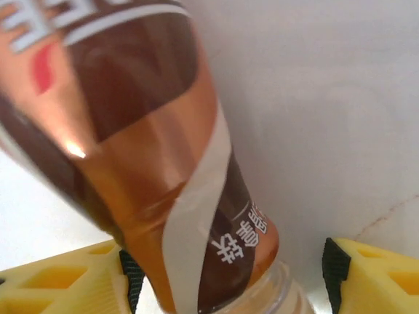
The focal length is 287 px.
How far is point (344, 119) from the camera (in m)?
0.090
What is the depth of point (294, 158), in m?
0.094
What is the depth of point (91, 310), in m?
0.061
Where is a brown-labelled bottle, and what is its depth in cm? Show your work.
Location: (145, 120)
Endpoints: (53, 189), (225, 119)
Size in pixels = √((225 − 53)² + (189 − 119)²) = 186 px
Real size ≈ 3.9 cm
Depth = focal length × real size ÷ size in pixels = 287 × 3.9 ÷ 186 = 6.0 cm
